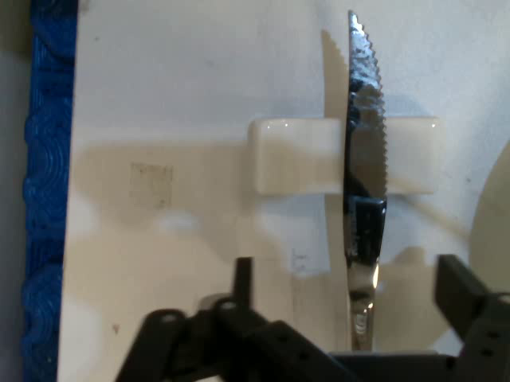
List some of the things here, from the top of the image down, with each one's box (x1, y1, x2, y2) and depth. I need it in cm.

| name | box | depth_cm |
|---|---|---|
| blue plastic part | [22, 0, 77, 382] | 44.5 |
| silver serrated knife | [343, 11, 386, 350] | 19.7 |

